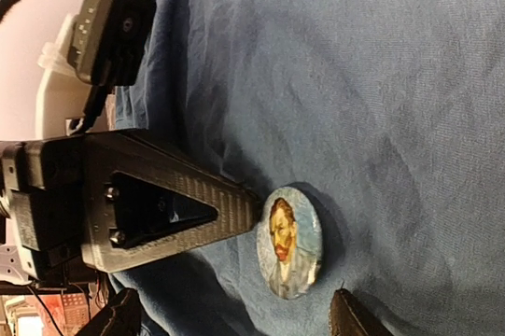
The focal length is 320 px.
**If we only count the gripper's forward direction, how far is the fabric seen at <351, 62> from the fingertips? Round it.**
4 cm forward.

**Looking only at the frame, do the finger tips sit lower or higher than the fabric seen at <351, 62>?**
The finger tips are lower in the frame.

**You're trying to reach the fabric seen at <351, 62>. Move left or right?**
The fabric seen at <351, 62>? right.

